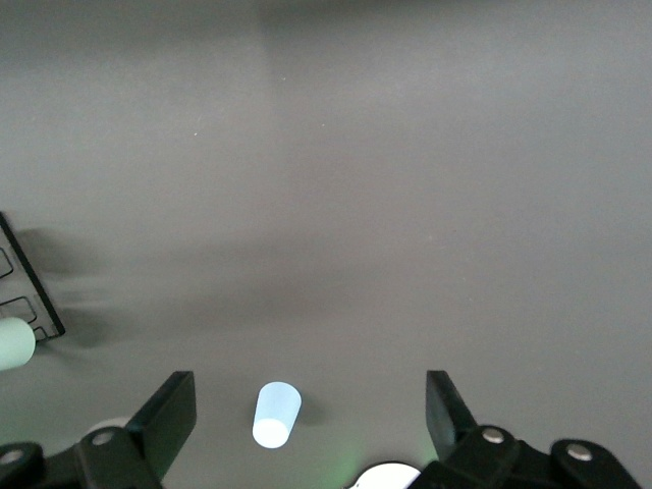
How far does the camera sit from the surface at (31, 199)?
roughly 60.6 cm
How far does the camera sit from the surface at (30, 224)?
roughly 61.9 cm
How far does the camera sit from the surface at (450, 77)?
roughly 52.2 cm
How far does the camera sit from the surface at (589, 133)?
roughly 53.4 cm
